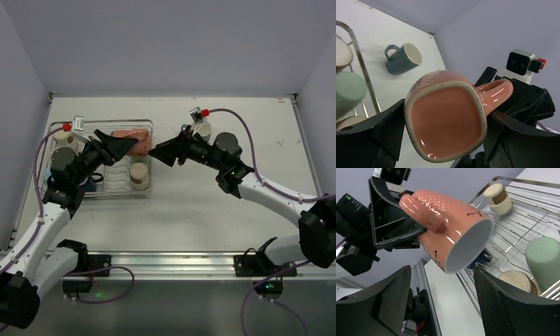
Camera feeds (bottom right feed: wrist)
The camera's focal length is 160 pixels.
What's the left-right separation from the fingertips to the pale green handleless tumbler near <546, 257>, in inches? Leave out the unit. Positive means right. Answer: +6.5
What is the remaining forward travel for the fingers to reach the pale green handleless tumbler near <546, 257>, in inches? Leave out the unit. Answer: 2.4
